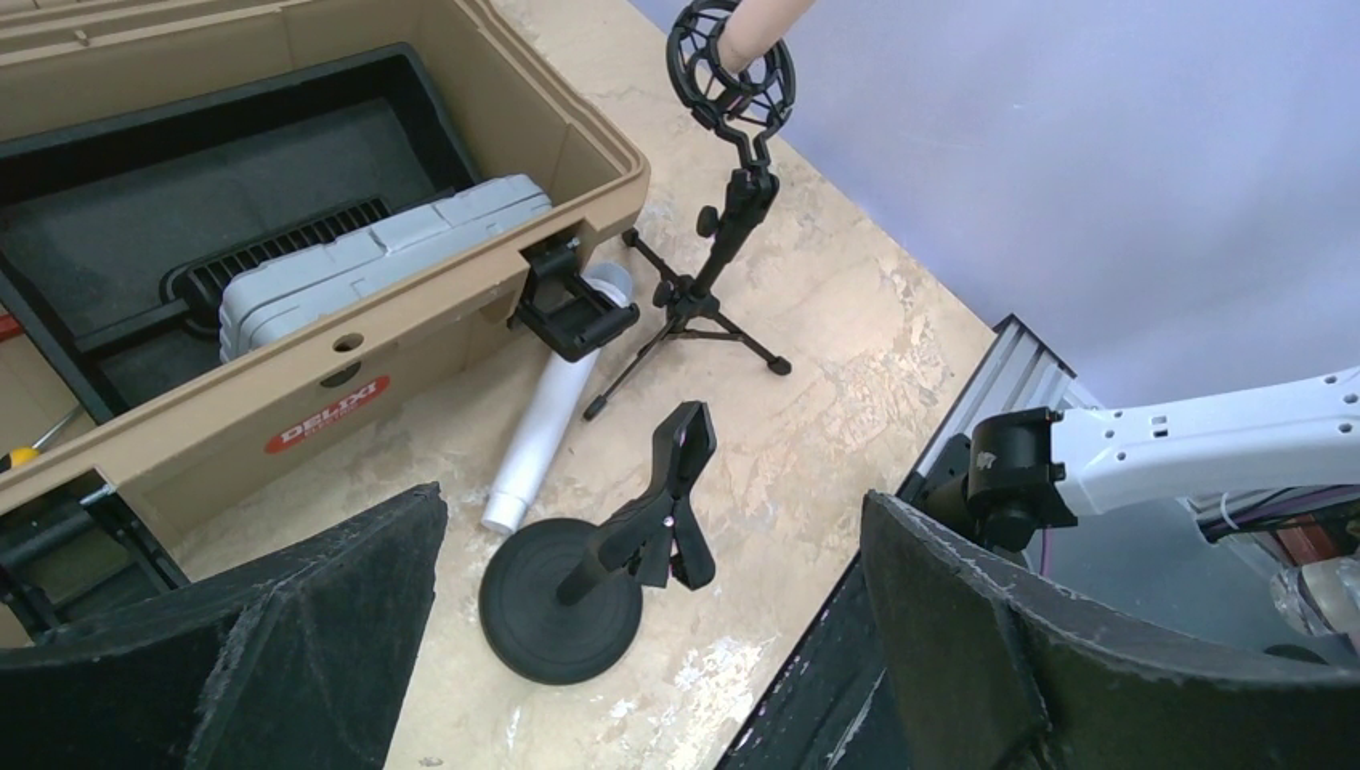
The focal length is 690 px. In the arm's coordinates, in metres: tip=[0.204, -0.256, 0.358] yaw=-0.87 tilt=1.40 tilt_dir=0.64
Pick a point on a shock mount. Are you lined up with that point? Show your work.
Shock mount: pixel (730, 82)
Spot straight below the gripper: (491, 705)
Error right in the image ≈ 0.075 m
Error up in the image ≈ 0.333 m
Image right, in the arm's axes = (cos(yaw), sin(yaw)) = (cos(-0.87), sin(-0.87)) = (0.645, -0.764)
Image up, in the arm's axes = (-sin(yaw), cos(yaw)) = (0.764, 0.645)
Move = error right × image right + error up × image up = 0.075 × (0.645, -0.764) + 0.333 × (0.764, 0.645) = (0.303, 0.157) m
New position = tip + move = (0.204, -0.256) + (0.303, 0.157) = (0.507, -0.099) m
Distance to move = √(0.303² + 0.157²) = 0.341 m
Lined up (within 0.02 m)? 0.341 ≥ 0.02, so no
